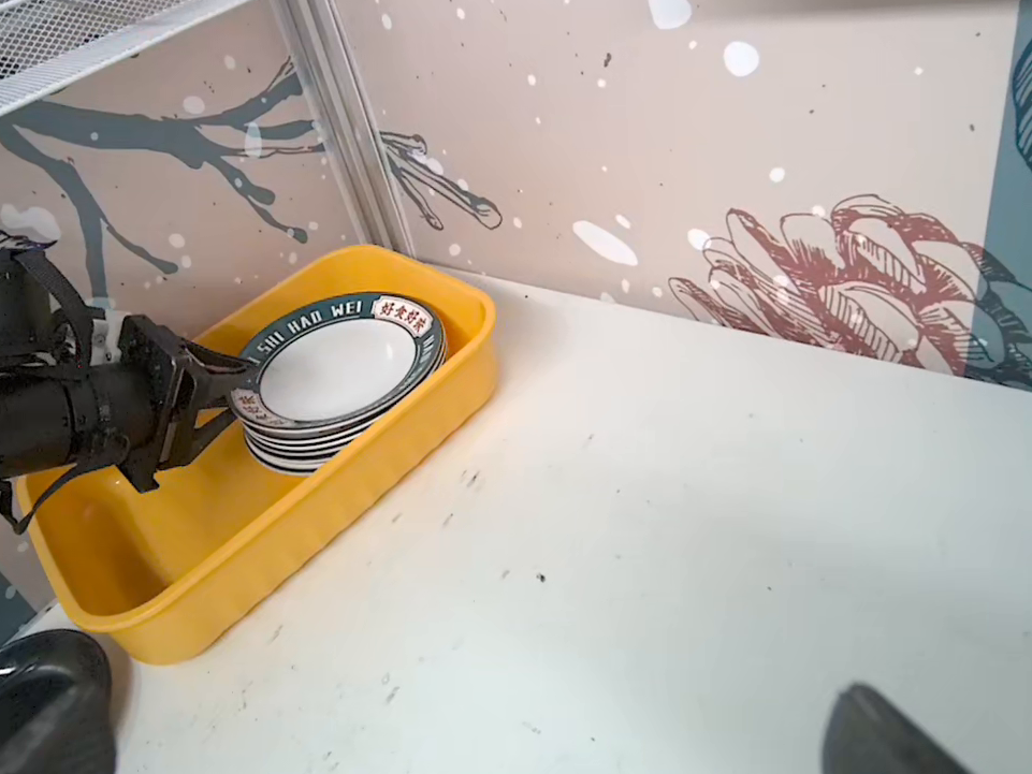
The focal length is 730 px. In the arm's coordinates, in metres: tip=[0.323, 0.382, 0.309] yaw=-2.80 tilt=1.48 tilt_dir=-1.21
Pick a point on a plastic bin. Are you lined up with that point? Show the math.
Plastic bin: at (190, 580)
Where the gripper would land if lowered straight down: below the picture
Gap right in the picture ≈ -0.226 m
Gap up in the picture ≈ 0.239 m
Picture right, in the arm's axes = (cos(yaw), sin(yaw)) = (cos(-2.80), sin(-2.80)) = (-0.942, -0.335)
Picture up, in the arm's axes = (-sin(yaw), cos(yaw)) = (0.335, -0.942)
Move = gap right * picture right + gap up * picture up = -0.226 * (-0.942, -0.335) + 0.239 * (0.335, -0.942) = (0.293, -0.149) m
Target = tip + move = (0.323, 0.382) + (0.293, -0.149) = (0.616, 0.233) m
Length of the move = sqrt(0.293^2 + (-0.149)^2) = 0.329 m
Lined up (within 0.02 m)? 0.329 >= 0.02, so no
